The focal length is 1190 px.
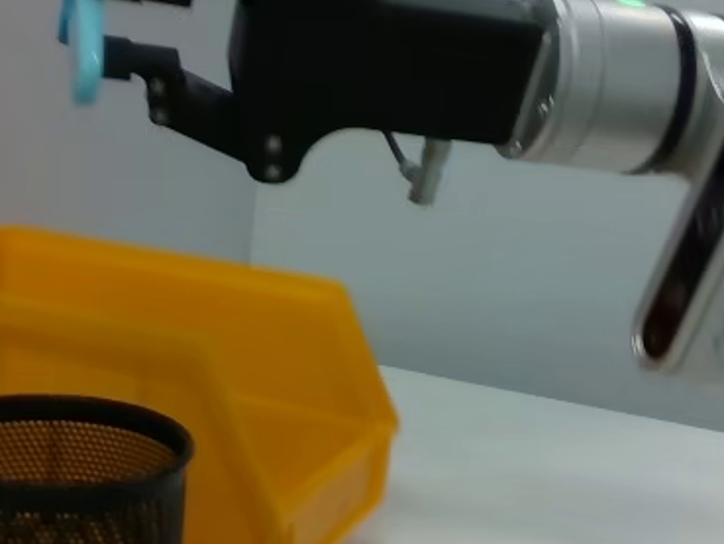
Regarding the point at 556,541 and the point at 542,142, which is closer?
the point at 542,142

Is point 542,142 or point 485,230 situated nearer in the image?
point 542,142

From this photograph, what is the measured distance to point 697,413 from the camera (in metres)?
0.926

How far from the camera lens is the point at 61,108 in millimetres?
664

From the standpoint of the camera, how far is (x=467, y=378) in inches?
37.22

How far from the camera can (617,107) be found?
366mm

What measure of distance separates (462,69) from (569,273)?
0.575 metres

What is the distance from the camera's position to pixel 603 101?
0.364 metres

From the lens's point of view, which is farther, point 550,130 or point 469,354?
point 469,354

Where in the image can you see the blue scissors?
(89,57)

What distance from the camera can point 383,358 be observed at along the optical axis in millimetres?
954

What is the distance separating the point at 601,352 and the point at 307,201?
0.255 metres

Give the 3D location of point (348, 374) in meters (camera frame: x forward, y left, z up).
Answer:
(0.535, 0.006, -0.046)

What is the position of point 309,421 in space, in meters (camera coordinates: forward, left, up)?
(0.538, 0.024, -0.068)

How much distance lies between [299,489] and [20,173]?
28.5 centimetres

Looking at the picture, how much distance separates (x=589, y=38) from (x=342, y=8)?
0.075 m

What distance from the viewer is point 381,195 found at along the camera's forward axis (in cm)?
93.1

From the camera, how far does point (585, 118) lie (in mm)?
366
